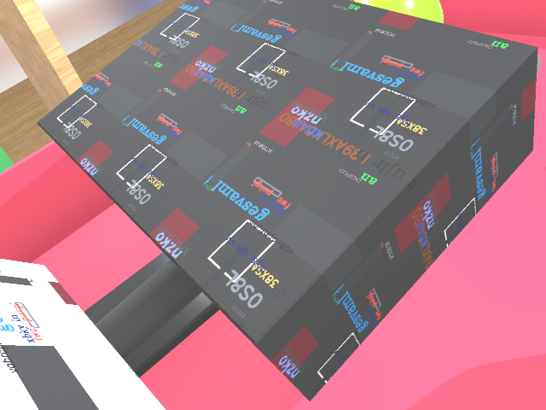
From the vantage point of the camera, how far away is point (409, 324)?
25.9 cm

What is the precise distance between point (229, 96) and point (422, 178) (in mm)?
108

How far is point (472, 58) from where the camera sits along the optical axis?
20.7 cm

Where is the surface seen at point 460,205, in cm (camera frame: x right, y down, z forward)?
(8.0, 0.0, 21.8)

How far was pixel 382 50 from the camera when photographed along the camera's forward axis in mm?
229

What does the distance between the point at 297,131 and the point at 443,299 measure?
0.12 metres

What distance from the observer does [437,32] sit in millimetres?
224

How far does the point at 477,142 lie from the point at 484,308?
9.5cm

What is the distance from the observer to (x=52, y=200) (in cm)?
39.8

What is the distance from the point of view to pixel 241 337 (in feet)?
0.93

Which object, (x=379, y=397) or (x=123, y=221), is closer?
(x=379, y=397)

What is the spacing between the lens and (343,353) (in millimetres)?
209

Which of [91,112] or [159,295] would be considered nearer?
[159,295]

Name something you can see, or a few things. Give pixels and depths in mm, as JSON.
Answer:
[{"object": "box", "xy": [303, 157], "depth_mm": 207}]

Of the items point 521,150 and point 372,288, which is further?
point 521,150

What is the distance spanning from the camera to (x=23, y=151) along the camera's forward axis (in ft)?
10.09

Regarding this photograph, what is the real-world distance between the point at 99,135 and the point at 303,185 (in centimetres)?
13.0

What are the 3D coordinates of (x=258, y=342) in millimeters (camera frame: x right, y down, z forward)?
(-5, 45, 165)
